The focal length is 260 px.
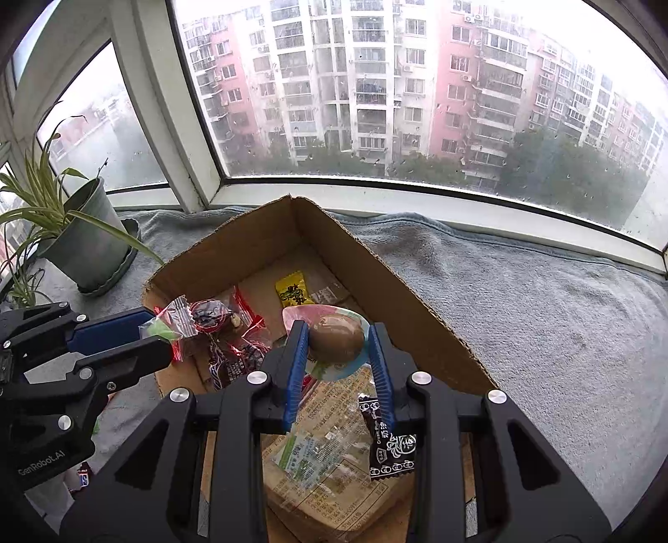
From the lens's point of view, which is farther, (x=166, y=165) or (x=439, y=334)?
(x=166, y=165)

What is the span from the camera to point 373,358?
0.10m

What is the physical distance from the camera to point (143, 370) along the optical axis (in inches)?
3.47

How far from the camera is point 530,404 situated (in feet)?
0.48

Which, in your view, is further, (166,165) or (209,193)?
(209,193)

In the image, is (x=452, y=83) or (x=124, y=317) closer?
(x=124, y=317)

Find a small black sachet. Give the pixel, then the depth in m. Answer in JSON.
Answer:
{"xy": [390, 443], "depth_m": 0.108}

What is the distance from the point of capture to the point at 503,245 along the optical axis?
247mm

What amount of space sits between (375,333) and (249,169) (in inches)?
11.35

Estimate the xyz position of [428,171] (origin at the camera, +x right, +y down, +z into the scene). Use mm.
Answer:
(105, -103, 264)

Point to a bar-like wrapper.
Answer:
(82, 478)

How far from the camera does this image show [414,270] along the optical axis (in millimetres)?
240

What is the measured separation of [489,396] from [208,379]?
0.20m

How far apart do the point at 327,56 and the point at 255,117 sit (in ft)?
0.36

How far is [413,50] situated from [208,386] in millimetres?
342

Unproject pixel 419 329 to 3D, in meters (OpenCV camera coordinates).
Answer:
(0.055, 0.043, 0.159)

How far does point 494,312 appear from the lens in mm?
204

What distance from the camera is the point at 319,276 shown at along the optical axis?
0.784 feet

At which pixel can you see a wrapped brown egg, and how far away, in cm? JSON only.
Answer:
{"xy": [336, 338], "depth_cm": 11.2}

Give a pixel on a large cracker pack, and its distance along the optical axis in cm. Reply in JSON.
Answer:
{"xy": [330, 472], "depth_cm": 10.6}

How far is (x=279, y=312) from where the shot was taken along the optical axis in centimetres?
22.0
